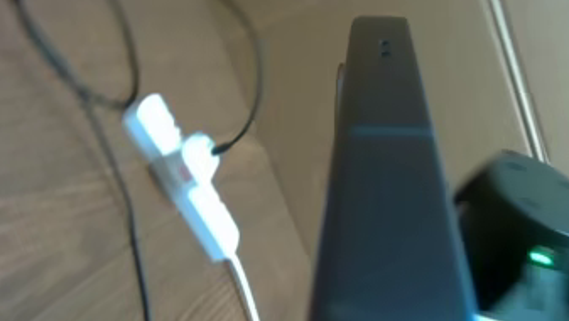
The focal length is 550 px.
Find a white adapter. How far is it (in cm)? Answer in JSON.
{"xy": [181, 157], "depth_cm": 59.3}
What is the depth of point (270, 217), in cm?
90.5
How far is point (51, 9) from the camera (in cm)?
52.8
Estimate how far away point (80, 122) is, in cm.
51.9
